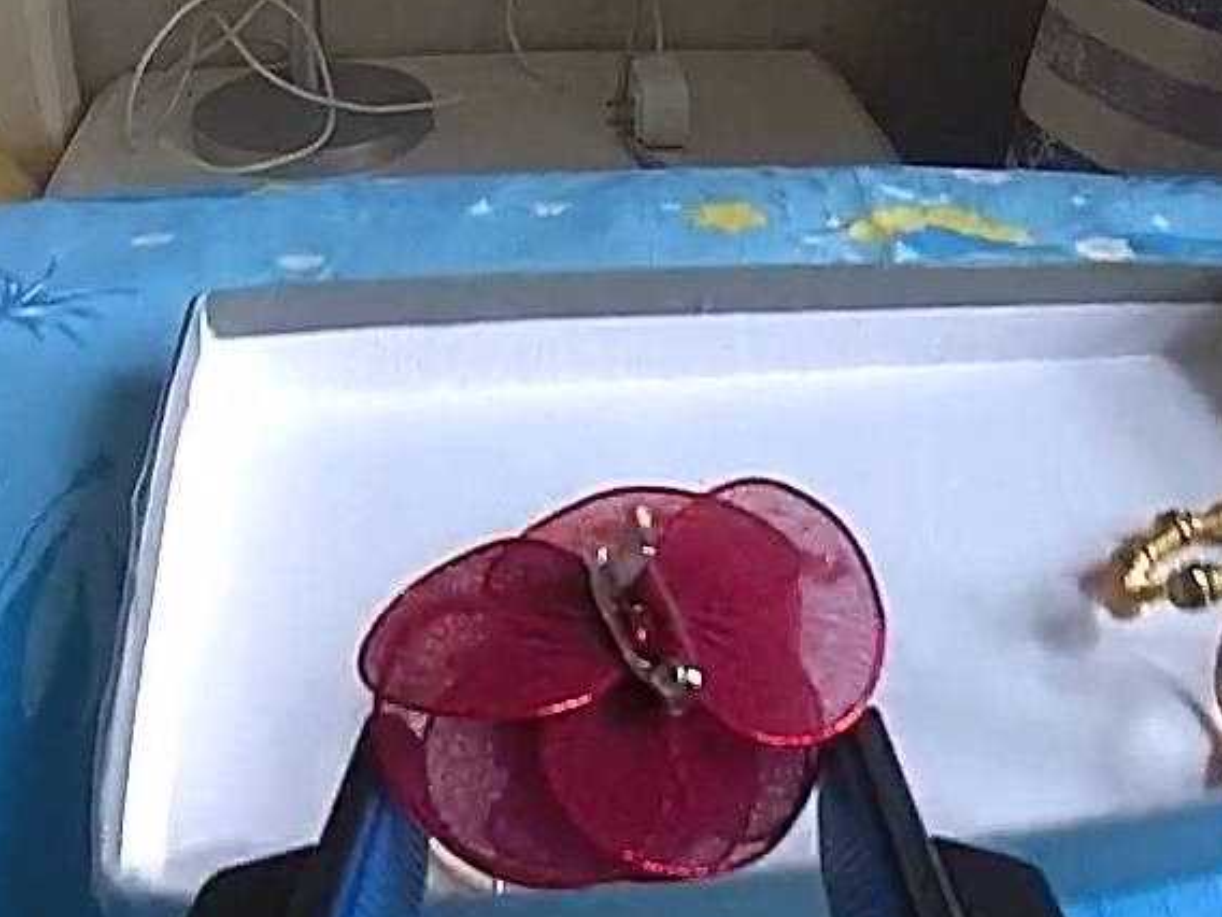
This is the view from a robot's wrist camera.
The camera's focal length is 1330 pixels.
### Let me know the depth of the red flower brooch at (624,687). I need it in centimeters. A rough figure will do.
11 cm

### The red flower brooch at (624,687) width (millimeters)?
43 mm

